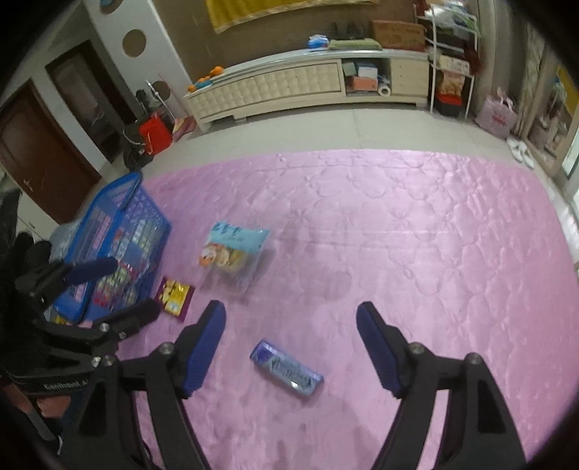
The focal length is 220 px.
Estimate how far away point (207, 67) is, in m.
1.290
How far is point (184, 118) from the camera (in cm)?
166.7
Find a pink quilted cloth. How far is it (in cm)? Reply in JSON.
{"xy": [416, 235], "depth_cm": 26.0}
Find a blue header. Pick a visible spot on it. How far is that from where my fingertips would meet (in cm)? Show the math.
Where the fingertips would meet: at (292, 306), depth ≈ 12.9 cm
Blue header: at (235, 250), depth ≈ 27.4 cm
Ahead = object depth - fingertip depth = 27.4 - 12.9 = 14.5 cm
Right of the fingertips ≈ -7.1 cm
Down from the fingertips ≈ -3.1 cm
Total distance = √(ahead² + right² + down²) = √(14.5² + (-7.1)² + (-3.1)²) = 16.4 cm
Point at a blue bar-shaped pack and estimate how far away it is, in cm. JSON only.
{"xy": [286, 369], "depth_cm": 20.2}
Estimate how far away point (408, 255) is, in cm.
25.0
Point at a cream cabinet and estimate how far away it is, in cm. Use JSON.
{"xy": [289, 87], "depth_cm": 117.1}
